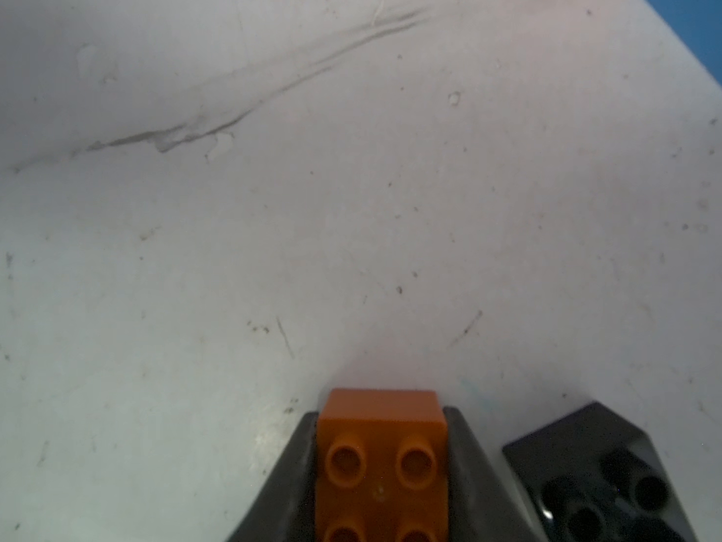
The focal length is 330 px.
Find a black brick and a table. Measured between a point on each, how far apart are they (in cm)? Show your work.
Black brick: pixel (592, 474), depth ≈ 7.9 cm
Table: pixel (269, 232), depth ≈ 10.6 cm
Difference in the image plane ≈ 10.2 cm
Depth difference = 10.6 - 7.9 = 2.7 cm
Distance = √(difference in the image plane² + depth difference²) = √(10.2² + 2.7²) = 10.6 cm
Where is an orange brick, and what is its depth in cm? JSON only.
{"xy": [380, 466], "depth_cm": 8.0}
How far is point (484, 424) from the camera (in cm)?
9.9
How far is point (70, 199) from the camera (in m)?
0.109
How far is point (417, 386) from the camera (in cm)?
10.1
